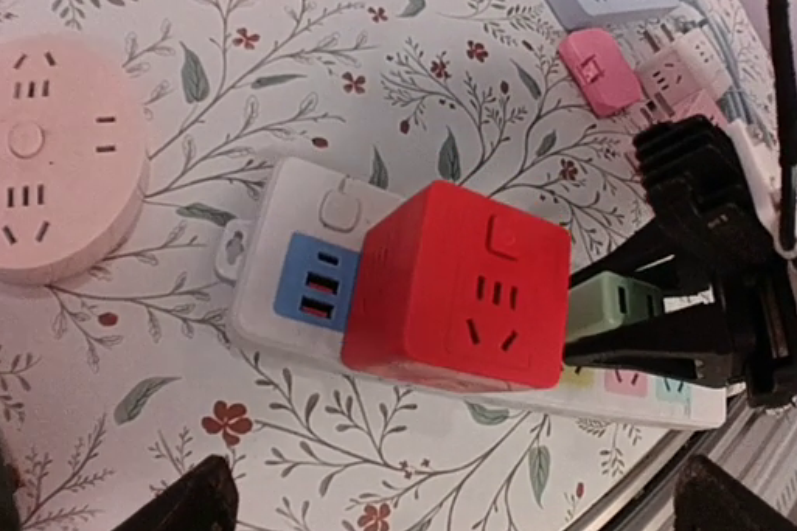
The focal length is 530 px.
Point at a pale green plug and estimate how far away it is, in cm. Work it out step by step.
Position in the image: (616, 305)
Opposite edges: (599, 274), (617, 329)
Span in the image = sqrt((617 - 599)**2 + (329 - 274)**2) = 58 px
True span ~ 2.4 cm
Depth = focal length * true span / span in the image = 530 * 2.4 / 58 = 21.9 cm
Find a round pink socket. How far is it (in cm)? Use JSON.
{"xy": [33, 160], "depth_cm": 15.4}
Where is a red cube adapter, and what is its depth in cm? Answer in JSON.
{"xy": [457, 284], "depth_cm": 16.1}
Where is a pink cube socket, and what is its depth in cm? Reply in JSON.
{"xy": [600, 67], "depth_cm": 36.0}
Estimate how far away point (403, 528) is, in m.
0.212
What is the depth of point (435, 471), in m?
0.229
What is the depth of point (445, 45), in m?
0.314
